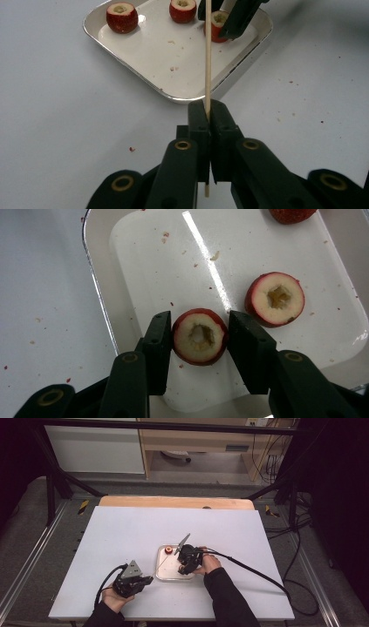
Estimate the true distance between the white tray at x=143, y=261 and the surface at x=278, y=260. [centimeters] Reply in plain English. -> 8.4 cm or so.
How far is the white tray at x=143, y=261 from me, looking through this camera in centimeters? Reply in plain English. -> Close to 12.2 cm.
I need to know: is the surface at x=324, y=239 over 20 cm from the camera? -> no
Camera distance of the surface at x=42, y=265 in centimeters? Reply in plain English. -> The camera is 12.9 cm from the surface at x=42, y=265.
